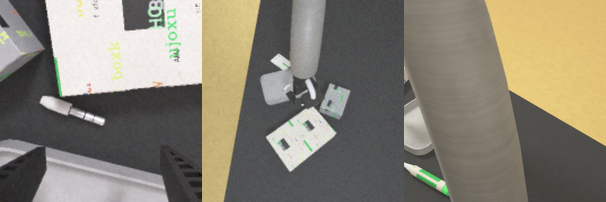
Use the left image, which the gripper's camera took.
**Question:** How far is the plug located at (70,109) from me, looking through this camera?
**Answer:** 21.0 centimeters

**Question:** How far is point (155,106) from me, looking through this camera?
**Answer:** 21.2 centimeters

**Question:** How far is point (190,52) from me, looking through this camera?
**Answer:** 16.3 centimeters

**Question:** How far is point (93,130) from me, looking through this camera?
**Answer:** 22.2 centimeters

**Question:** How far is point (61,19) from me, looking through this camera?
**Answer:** 16.4 centimeters

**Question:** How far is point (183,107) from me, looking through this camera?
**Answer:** 21.0 centimeters

